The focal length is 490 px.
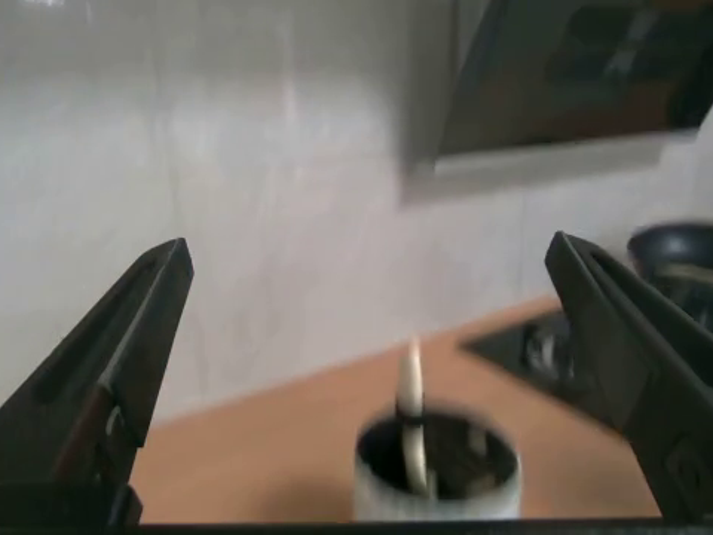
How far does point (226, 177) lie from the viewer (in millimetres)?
773

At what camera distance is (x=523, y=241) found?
126.6 centimetres

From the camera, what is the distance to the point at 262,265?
85.1cm

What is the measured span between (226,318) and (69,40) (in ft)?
1.558

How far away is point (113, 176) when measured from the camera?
0.680m

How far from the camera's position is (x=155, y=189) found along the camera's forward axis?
0.716 metres

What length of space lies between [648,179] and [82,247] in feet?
4.823

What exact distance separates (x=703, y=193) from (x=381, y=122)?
124.3 centimetres

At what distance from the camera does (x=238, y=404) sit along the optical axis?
84.2 cm

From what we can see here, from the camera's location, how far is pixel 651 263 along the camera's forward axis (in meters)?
1.154

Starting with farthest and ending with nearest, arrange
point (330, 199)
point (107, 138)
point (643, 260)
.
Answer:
point (643, 260) → point (330, 199) → point (107, 138)

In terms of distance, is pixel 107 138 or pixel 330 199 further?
pixel 330 199

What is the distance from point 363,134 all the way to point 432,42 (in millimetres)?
236

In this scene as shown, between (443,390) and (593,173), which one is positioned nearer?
(443,390)

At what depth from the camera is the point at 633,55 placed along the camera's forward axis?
96.5 centimetres

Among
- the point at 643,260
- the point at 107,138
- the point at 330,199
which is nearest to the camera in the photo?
the point at 107,138

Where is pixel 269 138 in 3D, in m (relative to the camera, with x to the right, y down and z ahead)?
(-0.147, -0.216, 0.799)

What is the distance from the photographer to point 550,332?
1080mm

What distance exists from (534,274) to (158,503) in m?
1.072

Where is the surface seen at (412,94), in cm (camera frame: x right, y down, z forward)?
(10.7, -33.8, 94.1)

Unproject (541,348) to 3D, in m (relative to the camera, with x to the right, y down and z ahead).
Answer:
(0.390, 0.171, 1.028)

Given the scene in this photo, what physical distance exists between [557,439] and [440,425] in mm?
413

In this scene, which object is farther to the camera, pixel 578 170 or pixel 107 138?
pixel 578 170
